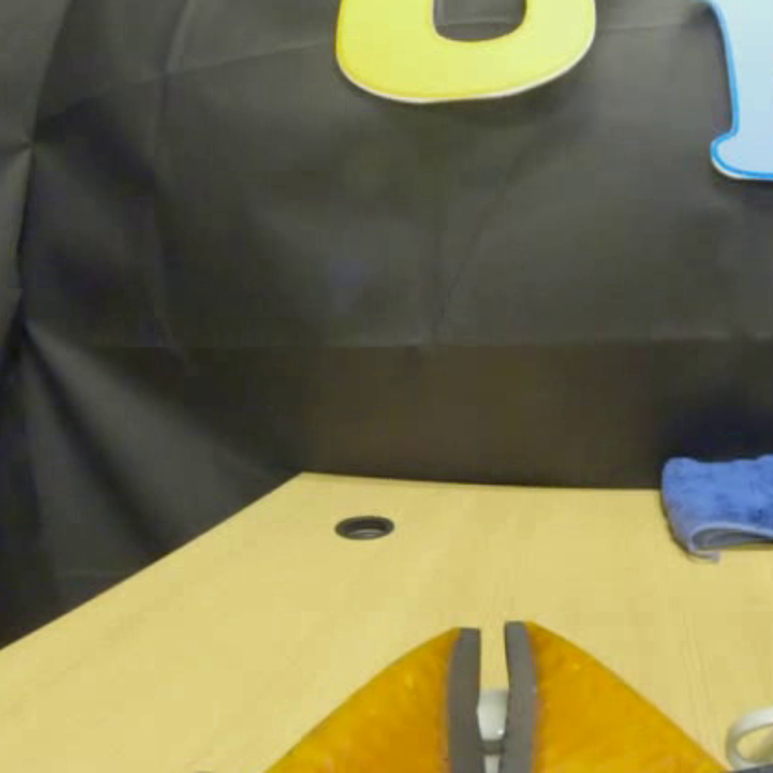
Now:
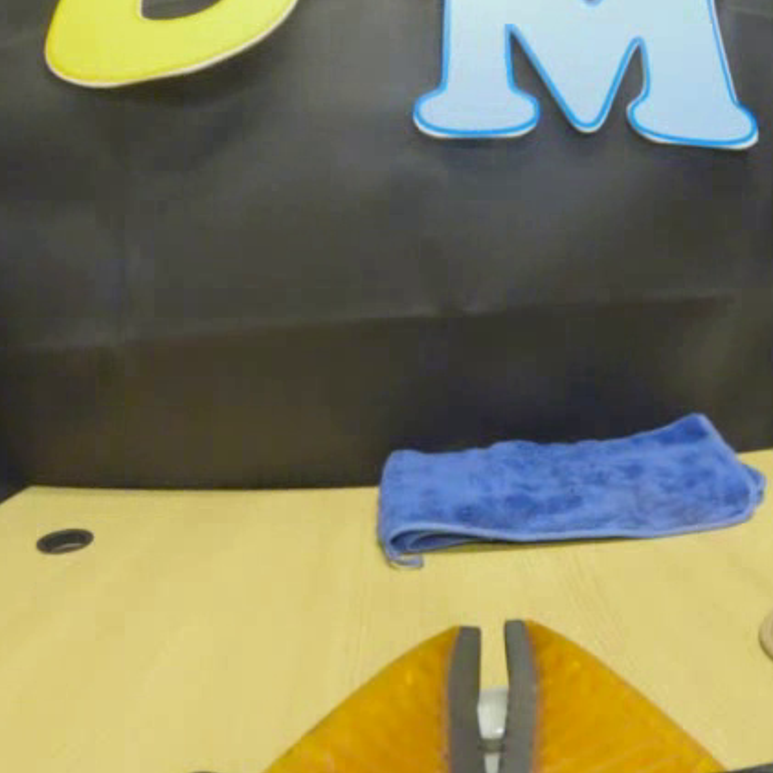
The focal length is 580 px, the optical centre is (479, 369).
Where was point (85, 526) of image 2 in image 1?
[381, 513]
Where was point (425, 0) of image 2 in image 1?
[703, 43]
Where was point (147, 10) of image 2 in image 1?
[442, 29]
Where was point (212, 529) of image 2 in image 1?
[510, 521]
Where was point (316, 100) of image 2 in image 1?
[613, 131]
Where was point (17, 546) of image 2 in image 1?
[314, 529]
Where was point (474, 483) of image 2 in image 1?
[756, 490]
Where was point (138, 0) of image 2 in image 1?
[429, 19]
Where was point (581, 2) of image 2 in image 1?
out of view
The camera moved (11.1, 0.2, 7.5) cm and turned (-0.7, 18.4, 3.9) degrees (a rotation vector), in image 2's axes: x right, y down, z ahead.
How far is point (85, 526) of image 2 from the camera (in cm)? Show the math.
Match in image 1: (381, 513)
Lens distortion: too large to triangulate
Depth by eye ~ 46.8 cm
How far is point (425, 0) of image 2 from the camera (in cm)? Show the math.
Match in image 1: (703, 43)
Lens distortion: too large to triangulate
Depth by eye ~ 51.4 cm
